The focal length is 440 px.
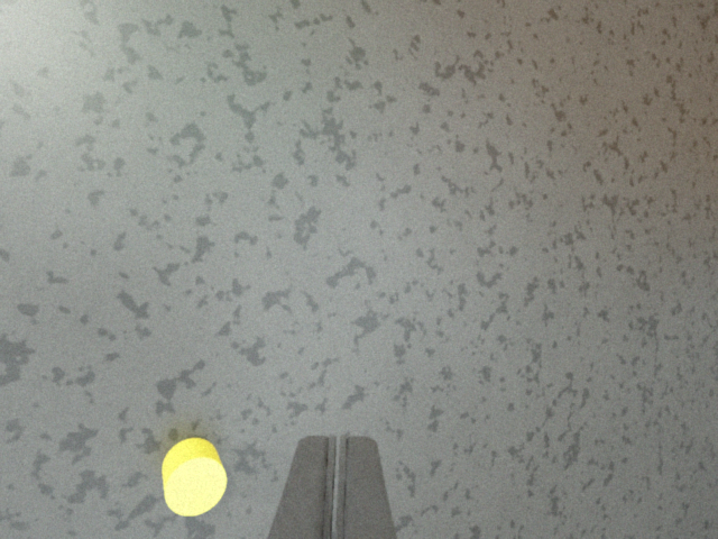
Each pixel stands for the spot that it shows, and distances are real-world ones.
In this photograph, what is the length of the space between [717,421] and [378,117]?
0.437 m

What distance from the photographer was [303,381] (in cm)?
23.0

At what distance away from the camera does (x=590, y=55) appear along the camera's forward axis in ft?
1.054

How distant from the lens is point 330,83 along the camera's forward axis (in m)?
0.231

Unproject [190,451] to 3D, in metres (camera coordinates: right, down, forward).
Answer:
(-0.074, 0.080, 0.192)

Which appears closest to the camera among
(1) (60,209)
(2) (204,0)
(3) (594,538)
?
(1) (60,209)

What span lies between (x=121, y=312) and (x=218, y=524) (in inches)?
4.43

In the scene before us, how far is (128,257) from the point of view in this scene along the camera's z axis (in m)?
0.192

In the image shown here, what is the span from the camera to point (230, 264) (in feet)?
0.693

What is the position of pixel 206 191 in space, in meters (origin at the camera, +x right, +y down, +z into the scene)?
(-0.071, -0.036, 0.205)

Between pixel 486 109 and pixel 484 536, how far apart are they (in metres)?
0.277

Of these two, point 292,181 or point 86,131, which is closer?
point 86,131

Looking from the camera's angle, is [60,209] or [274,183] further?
[274,183]

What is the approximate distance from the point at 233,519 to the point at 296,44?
0.238 meters

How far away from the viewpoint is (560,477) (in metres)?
0.321

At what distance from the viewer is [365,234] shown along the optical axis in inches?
9.57

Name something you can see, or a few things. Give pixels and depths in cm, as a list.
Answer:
- cylinder [193,477]: 18.6 cm

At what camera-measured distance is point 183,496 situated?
18.4 cm
